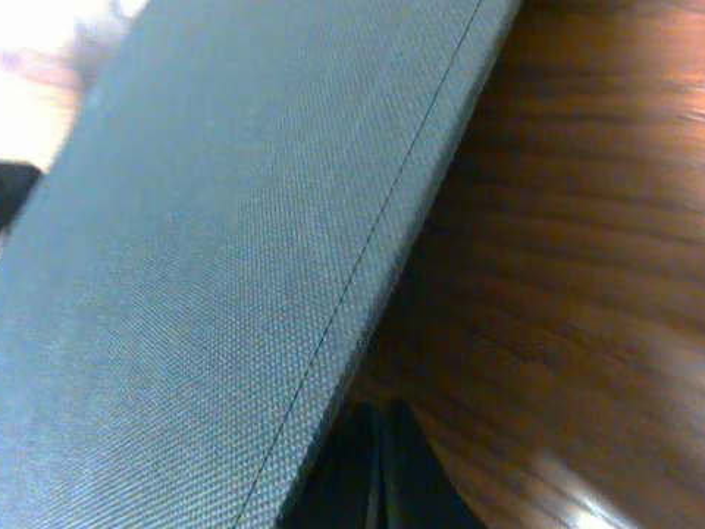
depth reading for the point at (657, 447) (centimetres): 7
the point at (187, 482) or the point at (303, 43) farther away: point at (303, 43)
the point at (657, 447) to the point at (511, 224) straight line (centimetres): 4
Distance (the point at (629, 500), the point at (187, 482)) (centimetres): 8
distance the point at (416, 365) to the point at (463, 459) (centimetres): 2
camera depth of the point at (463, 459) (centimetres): 10
